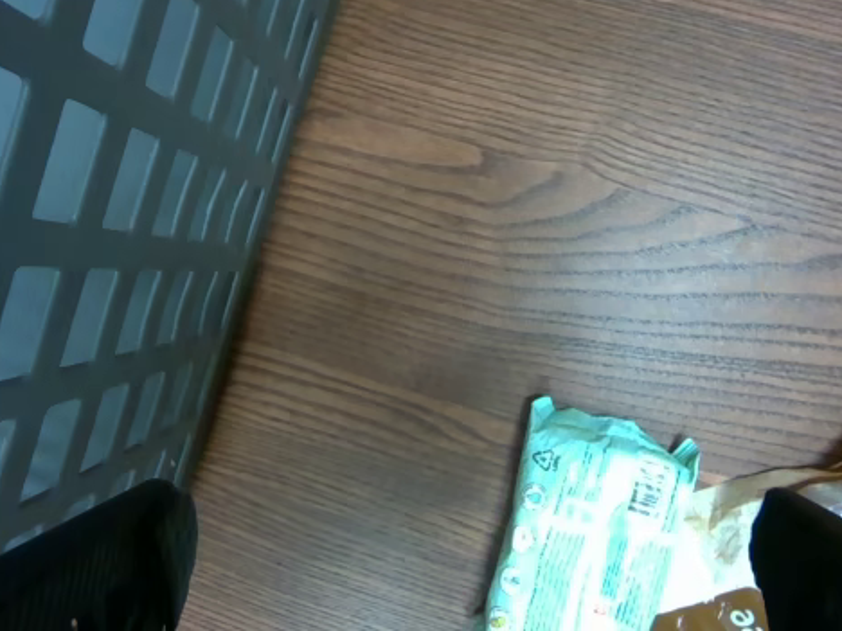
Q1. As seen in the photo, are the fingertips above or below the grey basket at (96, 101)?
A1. below

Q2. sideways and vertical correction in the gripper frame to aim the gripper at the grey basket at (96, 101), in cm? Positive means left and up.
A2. (+8.2, +5.7)

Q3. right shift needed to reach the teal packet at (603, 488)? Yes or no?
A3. yes

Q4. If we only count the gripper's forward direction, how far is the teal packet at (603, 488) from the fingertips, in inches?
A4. 4.9

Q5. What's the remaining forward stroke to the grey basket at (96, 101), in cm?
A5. 6.6

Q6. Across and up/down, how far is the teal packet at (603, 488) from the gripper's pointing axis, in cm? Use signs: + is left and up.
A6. (-6.2, -11.2)

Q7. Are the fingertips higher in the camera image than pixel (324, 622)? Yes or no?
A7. yes

